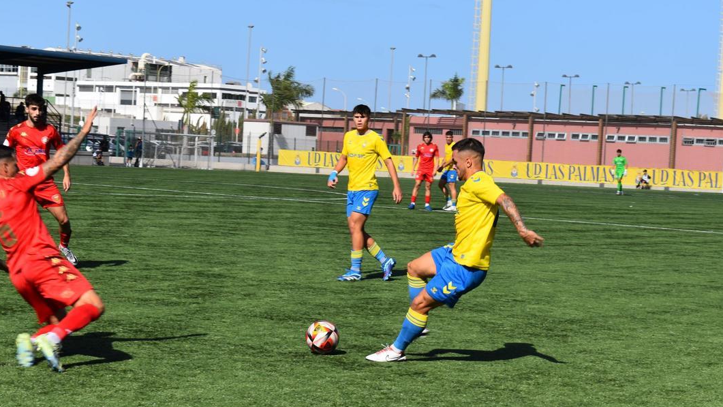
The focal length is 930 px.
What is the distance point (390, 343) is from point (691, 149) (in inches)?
2298

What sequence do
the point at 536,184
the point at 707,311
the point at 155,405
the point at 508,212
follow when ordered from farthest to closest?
the point at 536,184 → the point at 707,311 → the point at 508,212 → the point at 155,405

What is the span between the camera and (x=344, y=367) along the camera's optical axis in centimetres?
657

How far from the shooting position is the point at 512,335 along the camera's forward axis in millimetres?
7944

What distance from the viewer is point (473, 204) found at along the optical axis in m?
6.61

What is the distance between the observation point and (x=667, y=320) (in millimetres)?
8946

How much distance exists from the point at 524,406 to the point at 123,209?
14933 mm

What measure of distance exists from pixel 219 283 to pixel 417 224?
9.49 m

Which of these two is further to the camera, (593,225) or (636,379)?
(593,225)

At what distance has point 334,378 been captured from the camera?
624cm

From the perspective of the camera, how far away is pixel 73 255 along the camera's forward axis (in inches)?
456

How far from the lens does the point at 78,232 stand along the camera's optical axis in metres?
14.7

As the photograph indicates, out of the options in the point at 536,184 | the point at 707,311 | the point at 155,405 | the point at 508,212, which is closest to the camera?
the point at 155,405

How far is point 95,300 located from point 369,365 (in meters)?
1.96

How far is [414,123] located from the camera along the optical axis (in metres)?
68.6

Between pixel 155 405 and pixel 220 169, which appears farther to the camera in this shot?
pixel 220 169

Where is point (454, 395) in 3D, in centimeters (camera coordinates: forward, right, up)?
(588, 59, -122)

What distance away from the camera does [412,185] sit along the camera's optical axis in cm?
4076

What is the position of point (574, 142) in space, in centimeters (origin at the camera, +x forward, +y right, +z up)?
(6565, 1517, 436)

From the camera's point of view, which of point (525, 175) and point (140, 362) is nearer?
point (140, 362)

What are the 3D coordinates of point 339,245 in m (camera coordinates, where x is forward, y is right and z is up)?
(14.50, -0.34, -0.66)

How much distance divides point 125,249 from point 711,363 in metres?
8.25

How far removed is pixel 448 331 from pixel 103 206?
13614 millimetres
